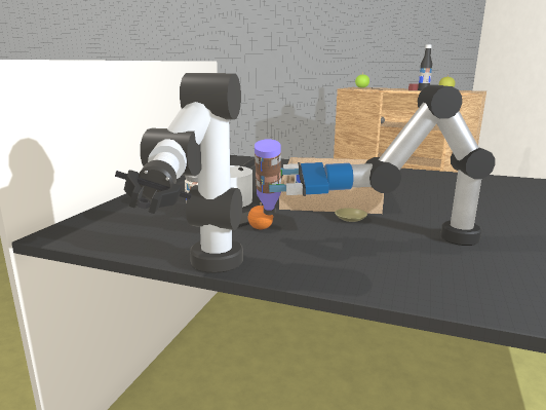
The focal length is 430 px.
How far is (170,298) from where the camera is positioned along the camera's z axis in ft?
5.886

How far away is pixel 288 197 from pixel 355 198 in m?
0.193

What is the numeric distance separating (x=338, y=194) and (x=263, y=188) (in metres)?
0.351

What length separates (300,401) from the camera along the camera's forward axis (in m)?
1.515

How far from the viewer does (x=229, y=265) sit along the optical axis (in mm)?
900

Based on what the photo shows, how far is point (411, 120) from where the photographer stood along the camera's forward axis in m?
0.976

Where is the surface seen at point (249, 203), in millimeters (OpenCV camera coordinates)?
(-72, -3, 1343)

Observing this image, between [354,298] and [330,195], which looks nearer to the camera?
[354,298]

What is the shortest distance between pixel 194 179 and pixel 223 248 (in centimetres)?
33.7

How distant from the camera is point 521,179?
1.654 meters

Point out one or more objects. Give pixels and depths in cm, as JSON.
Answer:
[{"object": "bottle", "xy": [268, 173], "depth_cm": 95.2}, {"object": "bowl", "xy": [351, 214], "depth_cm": 124.2}]

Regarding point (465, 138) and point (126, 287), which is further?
point (126, 287)

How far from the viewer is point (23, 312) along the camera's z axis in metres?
1.096

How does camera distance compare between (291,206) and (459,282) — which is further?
(291,206)

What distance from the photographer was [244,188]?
4.269 feet

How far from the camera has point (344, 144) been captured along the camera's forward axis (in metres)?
2.517

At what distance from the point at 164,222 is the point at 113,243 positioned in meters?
0.171

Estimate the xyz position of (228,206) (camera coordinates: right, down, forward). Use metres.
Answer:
(-0.089, 0.002, 0.859)
